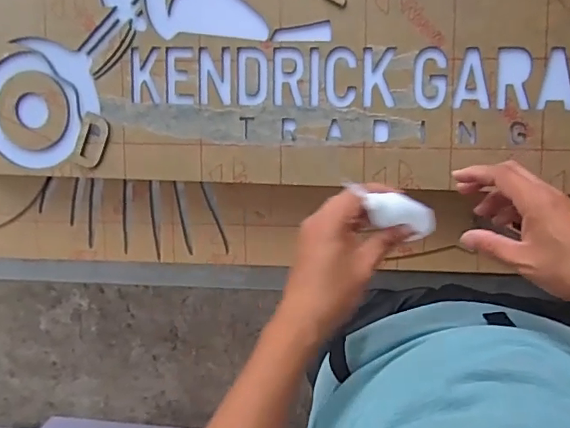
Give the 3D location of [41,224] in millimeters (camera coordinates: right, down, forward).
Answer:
(-330, 12, 769)

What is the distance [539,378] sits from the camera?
0.34 m

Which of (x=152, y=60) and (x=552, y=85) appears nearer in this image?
(x=552, y=85)

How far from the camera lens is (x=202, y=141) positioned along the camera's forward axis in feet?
2.09

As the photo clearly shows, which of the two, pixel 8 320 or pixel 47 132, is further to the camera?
pixel 8 320

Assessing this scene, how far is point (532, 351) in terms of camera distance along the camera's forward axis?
37.8cm

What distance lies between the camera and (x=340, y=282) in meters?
0.43

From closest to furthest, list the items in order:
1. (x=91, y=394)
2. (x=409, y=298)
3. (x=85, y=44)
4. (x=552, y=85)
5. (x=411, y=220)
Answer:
(x=411, y=220)
(x=552, y=85)
(x=409, y=298)
(x=85, y=44)
(x=91, y=394)

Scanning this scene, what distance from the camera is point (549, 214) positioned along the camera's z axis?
1.277 ft

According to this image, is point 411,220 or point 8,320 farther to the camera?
point 8,320

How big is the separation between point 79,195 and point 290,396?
0.46 m

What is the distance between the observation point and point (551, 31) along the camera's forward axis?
508mm

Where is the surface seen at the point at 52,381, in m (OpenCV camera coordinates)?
(-0.728, 0.530, 1.814)

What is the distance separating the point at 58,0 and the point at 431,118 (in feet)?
1.57

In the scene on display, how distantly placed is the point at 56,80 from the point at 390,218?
0.47 m

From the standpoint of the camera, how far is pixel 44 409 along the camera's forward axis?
1.81 meters

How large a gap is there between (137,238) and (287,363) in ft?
1.25

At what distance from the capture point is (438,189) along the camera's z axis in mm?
565

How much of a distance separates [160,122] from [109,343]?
1182 millimetres

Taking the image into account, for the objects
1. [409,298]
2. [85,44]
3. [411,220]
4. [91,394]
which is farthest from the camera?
[91,394]

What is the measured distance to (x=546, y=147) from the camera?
53.1cm

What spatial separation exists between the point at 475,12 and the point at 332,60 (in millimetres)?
167

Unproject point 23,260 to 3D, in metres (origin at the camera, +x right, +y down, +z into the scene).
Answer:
(-0.373, 0.064, 0.816)
